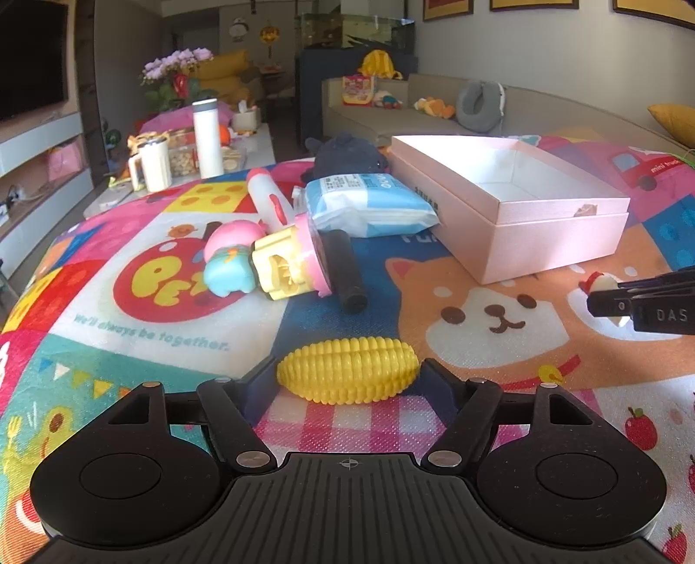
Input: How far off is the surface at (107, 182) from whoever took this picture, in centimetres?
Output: 215.5 cm
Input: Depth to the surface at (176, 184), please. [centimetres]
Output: 77.2 cm
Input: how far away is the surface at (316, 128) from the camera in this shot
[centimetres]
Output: 235.5 cm
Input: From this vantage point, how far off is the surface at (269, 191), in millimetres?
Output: 295 mm
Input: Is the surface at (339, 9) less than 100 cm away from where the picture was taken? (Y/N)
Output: N
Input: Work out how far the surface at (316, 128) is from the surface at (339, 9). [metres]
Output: 2.153 m
